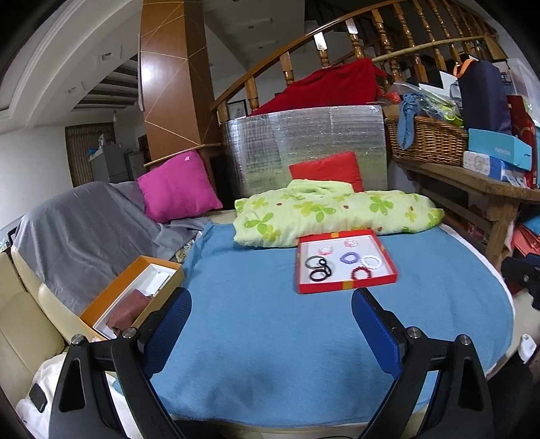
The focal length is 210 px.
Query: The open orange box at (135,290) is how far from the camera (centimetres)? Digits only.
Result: 54.0
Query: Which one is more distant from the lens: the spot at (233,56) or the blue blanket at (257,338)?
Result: spot at (233,56)
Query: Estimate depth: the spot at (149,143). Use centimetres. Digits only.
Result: 105.5
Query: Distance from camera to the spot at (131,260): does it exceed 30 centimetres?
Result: yes
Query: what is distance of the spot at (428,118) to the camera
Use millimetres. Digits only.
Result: 601
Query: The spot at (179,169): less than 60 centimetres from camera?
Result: no
